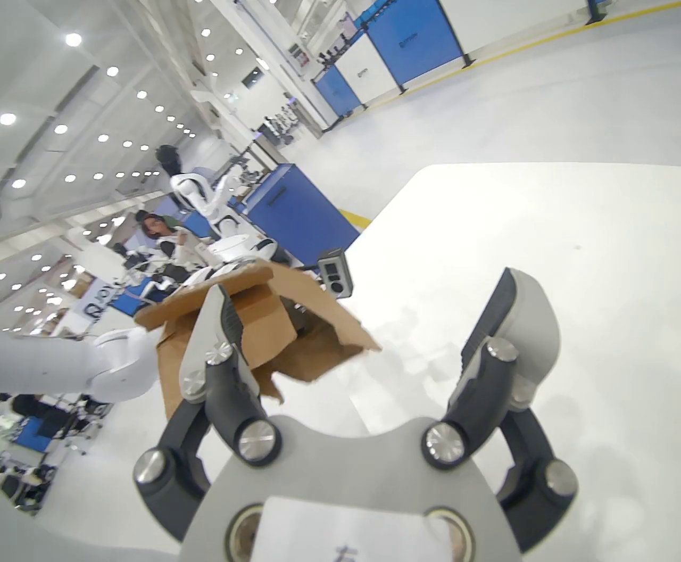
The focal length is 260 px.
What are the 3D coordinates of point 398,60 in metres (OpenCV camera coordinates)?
(0.759, -3.203, 3.788)

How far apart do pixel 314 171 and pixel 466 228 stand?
4.491 m

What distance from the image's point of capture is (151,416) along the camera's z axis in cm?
238.6

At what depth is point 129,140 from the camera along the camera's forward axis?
518.8 cm

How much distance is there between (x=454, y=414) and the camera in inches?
2.52

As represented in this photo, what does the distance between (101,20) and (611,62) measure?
598.0 cm

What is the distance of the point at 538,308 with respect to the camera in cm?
8.1

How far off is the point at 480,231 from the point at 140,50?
6592 mm

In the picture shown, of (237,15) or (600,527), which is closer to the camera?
(600,527)

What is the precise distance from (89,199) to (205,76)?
3678 millimetres

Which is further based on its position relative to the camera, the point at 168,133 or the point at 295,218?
the point at 168,133

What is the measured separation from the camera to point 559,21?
2226 mm

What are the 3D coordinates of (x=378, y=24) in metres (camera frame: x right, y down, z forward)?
(0.417, -3.581, 3.555)

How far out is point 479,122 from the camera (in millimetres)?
2136

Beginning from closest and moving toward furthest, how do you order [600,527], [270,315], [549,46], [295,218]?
[270,315], [600,527], [295,218], [549,46]

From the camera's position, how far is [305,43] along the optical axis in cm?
507.7

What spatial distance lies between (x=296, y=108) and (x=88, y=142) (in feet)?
13.639

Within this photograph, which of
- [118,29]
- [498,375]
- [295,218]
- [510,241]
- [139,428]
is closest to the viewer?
[498,375]

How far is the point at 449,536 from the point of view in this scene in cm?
4.3

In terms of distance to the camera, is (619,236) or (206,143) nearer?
(619,236)

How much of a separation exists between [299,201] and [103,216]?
5.820 metres

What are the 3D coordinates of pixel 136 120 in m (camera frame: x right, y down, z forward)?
(-4.536, -3.199, 5.047)

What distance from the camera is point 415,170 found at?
91.63 inches
